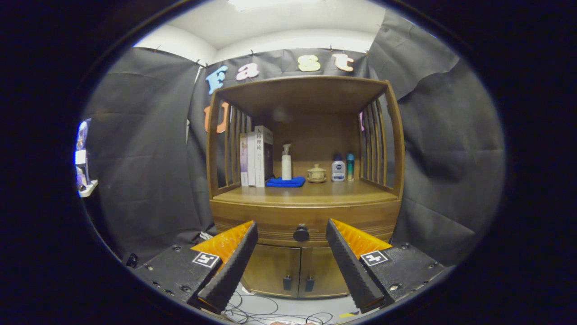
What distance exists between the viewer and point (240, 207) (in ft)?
1.15

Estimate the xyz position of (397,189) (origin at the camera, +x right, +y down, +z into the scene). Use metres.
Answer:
(0.291, 0.078, 0.317)

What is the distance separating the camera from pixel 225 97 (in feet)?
1.36

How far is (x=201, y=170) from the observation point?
1.04 meters

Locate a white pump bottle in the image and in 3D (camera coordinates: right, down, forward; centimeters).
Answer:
[286,163], at (-2.9, -0.8, 64.5)

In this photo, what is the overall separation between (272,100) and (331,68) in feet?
3.04

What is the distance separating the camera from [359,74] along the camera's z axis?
885 millimetres

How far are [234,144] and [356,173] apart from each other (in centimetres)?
56.1

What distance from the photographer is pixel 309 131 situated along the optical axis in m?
0.67

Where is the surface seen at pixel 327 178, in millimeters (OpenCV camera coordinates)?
(164, 74, 667)

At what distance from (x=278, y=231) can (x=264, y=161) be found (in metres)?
0.32

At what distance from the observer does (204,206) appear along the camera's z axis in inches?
41.65

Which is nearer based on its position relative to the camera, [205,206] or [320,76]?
[320,76]

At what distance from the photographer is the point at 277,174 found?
2.308 feet

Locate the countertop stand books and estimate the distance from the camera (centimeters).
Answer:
[256,157], 54.6 centimeters

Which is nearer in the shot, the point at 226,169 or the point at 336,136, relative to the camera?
the point at 226,169

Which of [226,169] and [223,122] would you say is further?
[223,122]

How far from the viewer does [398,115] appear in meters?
0.30

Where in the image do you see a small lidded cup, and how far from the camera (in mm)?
(316, 173), 601 mm

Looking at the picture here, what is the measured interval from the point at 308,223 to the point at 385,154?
33.8 centimetres

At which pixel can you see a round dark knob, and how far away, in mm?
(301, 233), 292 mm

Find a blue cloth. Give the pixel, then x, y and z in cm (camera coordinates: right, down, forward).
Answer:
[281,183], at (-4.1, 8.2, 55.1)

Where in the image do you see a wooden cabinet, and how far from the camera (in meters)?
(304, 212), 0.329 meters
